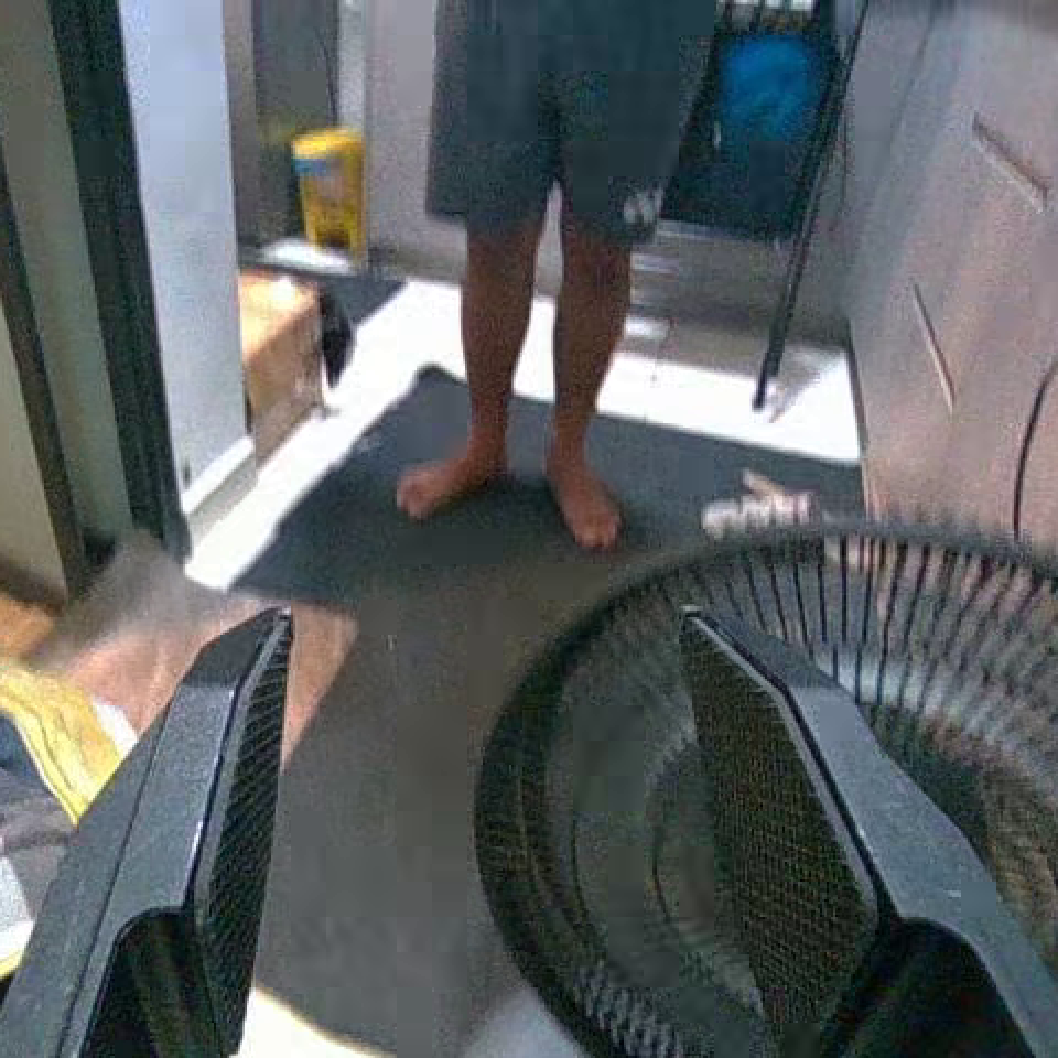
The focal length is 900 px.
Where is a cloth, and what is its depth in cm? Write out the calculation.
Position in the image: (569, 93)
Opposite edges: (432, 110), (683, 124)
Size in pixels = √((683 − 432)² + (124 − 110)²) = 251 px
Actual size ≈ 29.5 cm
Distance from the camera = focal length × actual size ÷ size in pixels = 900 × 29.5 ÷ 251 = 105.8 cm
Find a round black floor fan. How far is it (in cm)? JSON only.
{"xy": [962, 644], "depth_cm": 35.9}
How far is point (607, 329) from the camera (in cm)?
117.8
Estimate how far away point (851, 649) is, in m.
0.37
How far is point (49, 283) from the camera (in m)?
0.92
